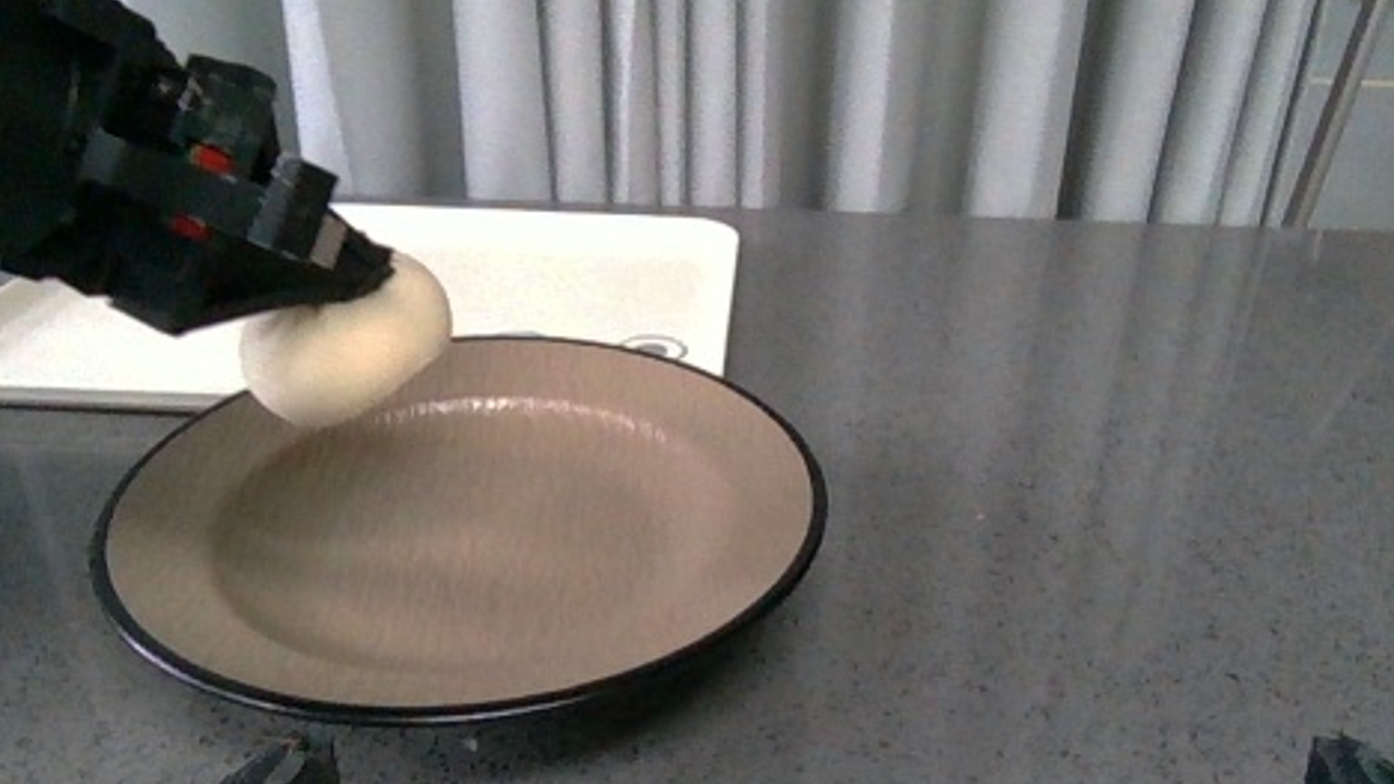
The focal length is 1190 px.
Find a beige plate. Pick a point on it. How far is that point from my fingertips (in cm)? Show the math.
Where the fingertips would meet: at (794, 770), depth ≈ 10.0 cm
Beige plate: at (558, 517), depth ≈ 40.1 cm
Forward = object depth - fingertip depth = 40.1 - 10.0 = 30.1 cm
Right of the fingertips ≈ -5.6 cm
Down from the fingertips ≈ -1.8 cm
Total distance = sqrt(forward^2 + right^2 + down^2) = sqrt(30.1^2 + (-5.6)^2 + (-1.8)^2) = 30.7 cm
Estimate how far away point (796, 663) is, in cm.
37.0
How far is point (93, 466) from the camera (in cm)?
46.9
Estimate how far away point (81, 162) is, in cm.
27.0
